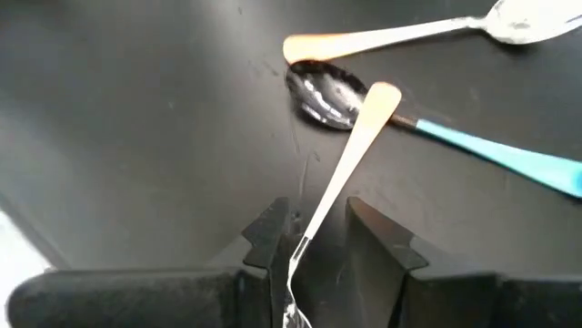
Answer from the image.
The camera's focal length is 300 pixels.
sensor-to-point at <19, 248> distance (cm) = 17.8
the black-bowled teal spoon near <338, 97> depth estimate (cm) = 16.6
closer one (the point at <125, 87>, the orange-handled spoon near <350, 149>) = orange-handled spoon near <350, 149>
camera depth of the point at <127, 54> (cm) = 19.4
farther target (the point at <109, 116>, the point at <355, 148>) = point at <109, 116>
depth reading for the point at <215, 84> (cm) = 18.5
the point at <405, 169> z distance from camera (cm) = 16.6
